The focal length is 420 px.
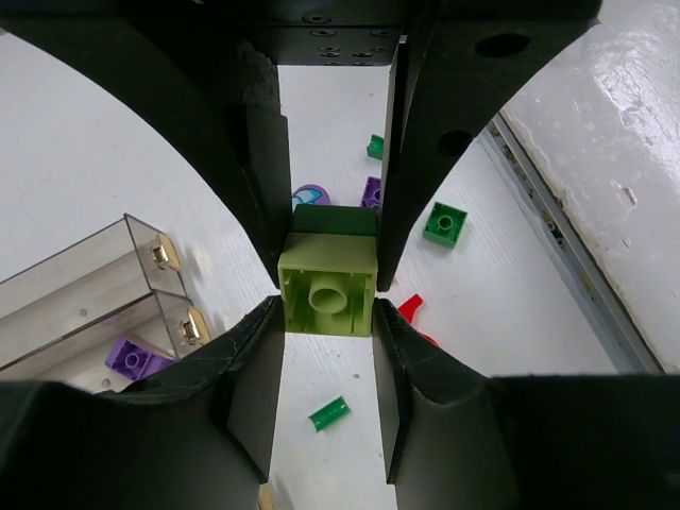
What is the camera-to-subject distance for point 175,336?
13.77 inches

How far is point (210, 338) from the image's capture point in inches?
15.12

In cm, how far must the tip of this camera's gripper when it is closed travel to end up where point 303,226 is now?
3.0

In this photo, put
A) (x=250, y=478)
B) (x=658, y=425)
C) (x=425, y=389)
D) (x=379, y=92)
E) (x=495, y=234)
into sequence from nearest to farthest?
(x=658, y=425), (x=425, y=389), (x=250, y=478), (x=495, y=234), (x=379, y=92)

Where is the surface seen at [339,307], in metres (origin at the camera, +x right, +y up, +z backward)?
(-0.001, -0.016, -0.145)

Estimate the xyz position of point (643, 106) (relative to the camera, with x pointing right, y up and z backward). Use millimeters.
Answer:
(287, 147, -393)

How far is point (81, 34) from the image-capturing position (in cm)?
6.0

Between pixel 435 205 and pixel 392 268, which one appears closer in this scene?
pixel 392 268

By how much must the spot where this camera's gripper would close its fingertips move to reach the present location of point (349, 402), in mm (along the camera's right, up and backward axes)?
(11, -112, -227)

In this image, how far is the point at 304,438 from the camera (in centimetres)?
37.5

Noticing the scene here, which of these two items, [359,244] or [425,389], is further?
[359,244]

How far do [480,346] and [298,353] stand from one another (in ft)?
0.549

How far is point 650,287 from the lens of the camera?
35.9 cm

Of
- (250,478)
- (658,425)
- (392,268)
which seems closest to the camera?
(658,425)

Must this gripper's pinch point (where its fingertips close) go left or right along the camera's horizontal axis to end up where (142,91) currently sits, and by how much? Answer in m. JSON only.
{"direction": "left", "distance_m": 0.031}

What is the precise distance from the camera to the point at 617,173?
384 mm

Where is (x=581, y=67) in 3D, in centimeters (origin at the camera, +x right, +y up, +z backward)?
(23.8, 19.3, -41.0)

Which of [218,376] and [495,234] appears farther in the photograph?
[495,234]

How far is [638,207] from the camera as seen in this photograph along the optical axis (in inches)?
14.76

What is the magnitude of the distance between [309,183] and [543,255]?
235 millimetres

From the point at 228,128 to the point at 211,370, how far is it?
5.2cm

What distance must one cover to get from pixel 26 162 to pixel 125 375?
0.294 meters

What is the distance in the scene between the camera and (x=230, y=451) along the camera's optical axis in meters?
0.078

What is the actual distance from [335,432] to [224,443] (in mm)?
323

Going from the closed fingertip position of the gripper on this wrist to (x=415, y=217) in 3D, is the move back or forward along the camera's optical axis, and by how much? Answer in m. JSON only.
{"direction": "back", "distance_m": 0.033}

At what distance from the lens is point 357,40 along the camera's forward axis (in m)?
0.111

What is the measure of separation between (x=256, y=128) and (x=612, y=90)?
42.9 cm
